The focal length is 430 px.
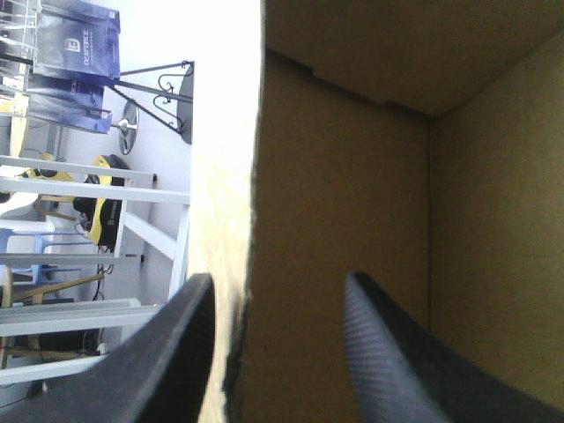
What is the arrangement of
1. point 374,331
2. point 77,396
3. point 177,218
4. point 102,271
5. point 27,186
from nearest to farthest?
point 77,396 → point 374,331 → point 27,186 → point 177,218 → point 102,271

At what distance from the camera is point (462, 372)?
0.072 meters

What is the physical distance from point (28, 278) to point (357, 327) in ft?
14.645

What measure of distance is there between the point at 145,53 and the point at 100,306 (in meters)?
1.940

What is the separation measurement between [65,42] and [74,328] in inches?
58.58

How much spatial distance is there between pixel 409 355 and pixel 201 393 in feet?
0.173

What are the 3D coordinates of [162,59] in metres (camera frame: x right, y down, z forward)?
(-0.842, -0.952, 3.193)

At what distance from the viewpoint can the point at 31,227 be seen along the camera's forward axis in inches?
180.74

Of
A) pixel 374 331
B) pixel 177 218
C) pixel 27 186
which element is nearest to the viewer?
pixel 374 331

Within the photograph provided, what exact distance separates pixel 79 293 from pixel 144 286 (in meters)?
1.489

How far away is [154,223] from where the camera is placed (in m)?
3.083

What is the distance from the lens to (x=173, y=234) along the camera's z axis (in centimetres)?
278.0

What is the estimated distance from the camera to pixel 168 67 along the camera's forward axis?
2.988 metres

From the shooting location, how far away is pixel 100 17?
2515mm

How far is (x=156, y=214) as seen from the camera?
3067 mm

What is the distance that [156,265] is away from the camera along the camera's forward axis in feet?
9.938

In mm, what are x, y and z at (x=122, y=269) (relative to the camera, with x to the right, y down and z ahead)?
(-1278, 651, 3590)

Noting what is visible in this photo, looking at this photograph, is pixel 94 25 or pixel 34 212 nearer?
pixel 94 25

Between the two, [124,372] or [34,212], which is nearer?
[124,372]

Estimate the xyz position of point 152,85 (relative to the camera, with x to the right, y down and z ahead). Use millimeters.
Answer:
(-918, -771, 3212)

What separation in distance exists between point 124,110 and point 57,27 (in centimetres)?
149.5

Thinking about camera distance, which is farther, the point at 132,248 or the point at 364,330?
the point at 132,248

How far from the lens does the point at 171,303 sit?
3.82 inches
